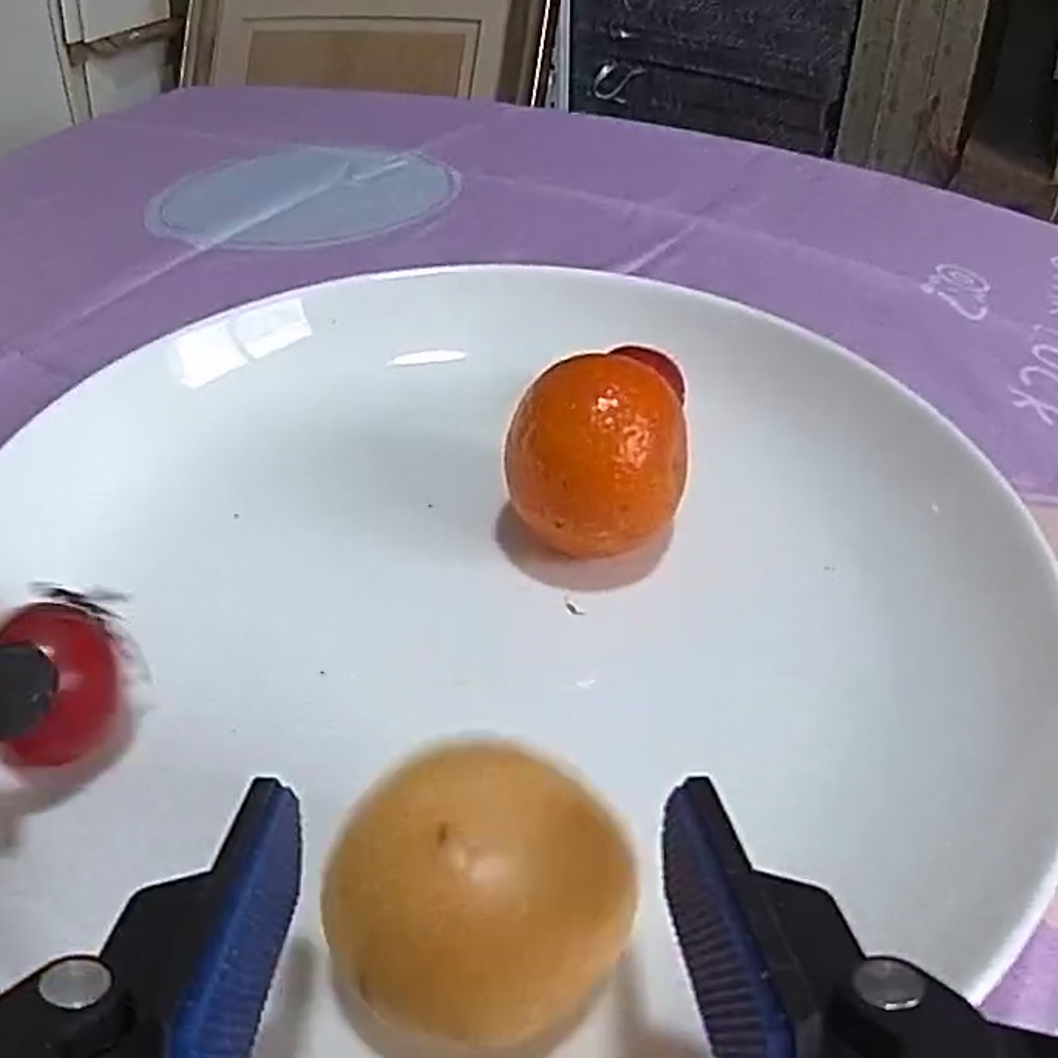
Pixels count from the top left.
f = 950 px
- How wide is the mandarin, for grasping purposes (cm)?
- Approximately 4.3 cm.
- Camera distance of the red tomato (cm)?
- Approximately 16.8 cm.
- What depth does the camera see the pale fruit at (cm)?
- Approximately 12.3 cm.
